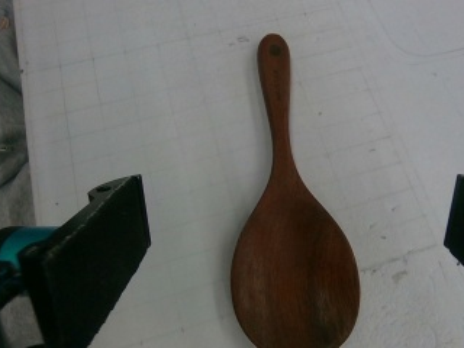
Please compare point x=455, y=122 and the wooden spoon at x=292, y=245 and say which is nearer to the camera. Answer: The wooden spoon at x=292, y=245, I think.
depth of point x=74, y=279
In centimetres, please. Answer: I'd say 6.0 centimetres.
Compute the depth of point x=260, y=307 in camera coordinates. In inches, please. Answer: Its depth is about 6.7 inches.
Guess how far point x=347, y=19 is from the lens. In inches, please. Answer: Point x=347, y=19 sits about 9.4 inches away.
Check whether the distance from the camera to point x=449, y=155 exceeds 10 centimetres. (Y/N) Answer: Y.
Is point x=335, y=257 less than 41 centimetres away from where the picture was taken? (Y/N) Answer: Y.
